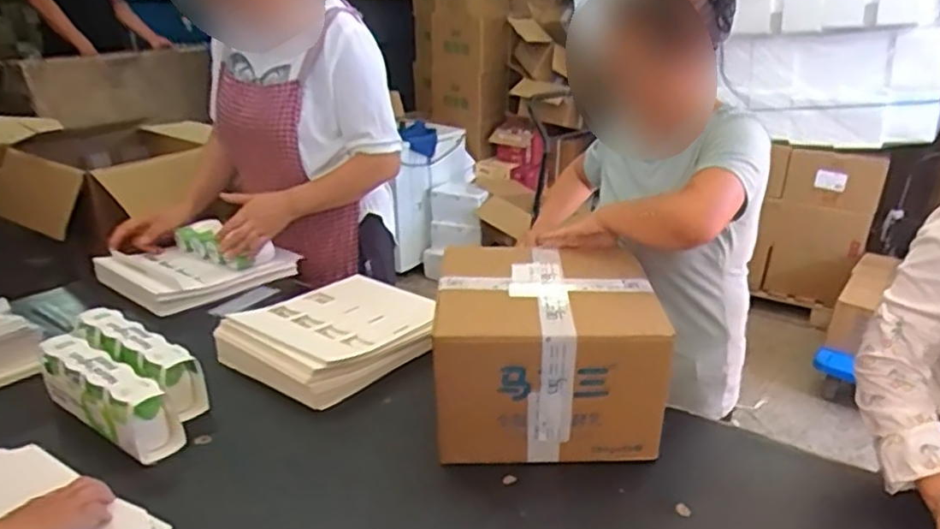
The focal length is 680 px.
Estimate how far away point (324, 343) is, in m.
1.233
